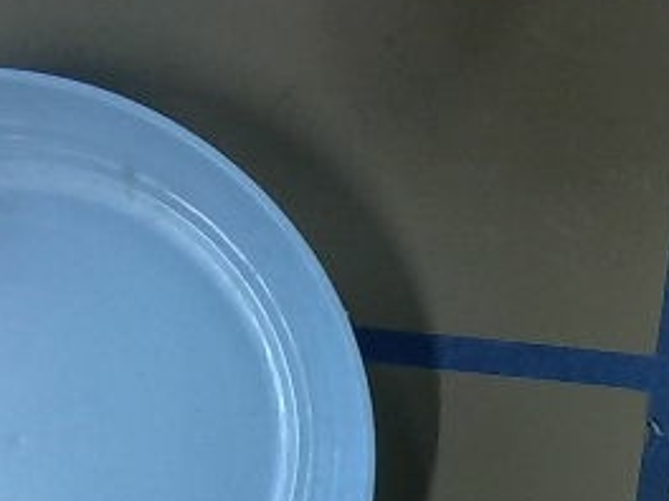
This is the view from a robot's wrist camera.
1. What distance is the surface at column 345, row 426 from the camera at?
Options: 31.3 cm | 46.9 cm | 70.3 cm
31.3 cm
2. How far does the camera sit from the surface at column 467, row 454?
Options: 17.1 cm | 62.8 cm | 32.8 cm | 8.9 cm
32.8 cm
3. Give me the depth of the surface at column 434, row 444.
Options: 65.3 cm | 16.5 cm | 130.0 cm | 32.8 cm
32.8 cm
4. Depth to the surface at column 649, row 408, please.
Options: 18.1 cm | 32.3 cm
32.3 cm
